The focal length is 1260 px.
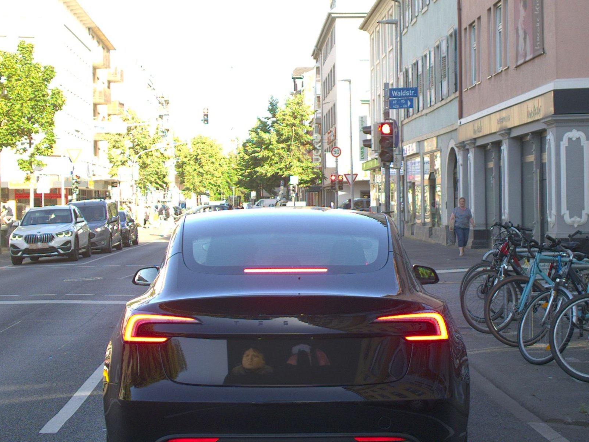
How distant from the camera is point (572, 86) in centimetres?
2718

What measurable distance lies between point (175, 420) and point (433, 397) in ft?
3.84

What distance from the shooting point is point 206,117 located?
6469 cm

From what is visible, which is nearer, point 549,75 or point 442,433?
point 442,433

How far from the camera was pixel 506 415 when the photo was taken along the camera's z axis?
29.4 ft

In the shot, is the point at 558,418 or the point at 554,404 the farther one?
the point at 554,404

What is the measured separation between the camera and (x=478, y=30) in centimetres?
3849

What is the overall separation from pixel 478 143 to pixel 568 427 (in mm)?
30722

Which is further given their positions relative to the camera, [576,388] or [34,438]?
[576,388]

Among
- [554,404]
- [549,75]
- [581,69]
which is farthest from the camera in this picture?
[549,75]

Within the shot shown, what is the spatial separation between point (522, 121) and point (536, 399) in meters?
23.0

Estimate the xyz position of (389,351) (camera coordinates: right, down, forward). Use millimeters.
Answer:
(436, 598, 5803)

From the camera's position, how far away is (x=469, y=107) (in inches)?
1582

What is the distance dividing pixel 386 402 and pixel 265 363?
0.57 metres

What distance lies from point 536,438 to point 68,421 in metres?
3.17

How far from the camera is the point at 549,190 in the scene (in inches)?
1186

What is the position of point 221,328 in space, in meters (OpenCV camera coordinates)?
(-0.33, 0.48, 5.74)

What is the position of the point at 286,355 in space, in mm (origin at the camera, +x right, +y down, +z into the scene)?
(-38, 607, 5744)

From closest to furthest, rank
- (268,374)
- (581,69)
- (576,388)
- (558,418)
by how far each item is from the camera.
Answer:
(268,374), (558,418), (576,388), (581,69)

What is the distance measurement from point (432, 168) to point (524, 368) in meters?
38.4

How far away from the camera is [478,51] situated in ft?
128

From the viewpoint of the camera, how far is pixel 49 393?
32.6 feet

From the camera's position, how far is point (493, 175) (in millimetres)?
37260
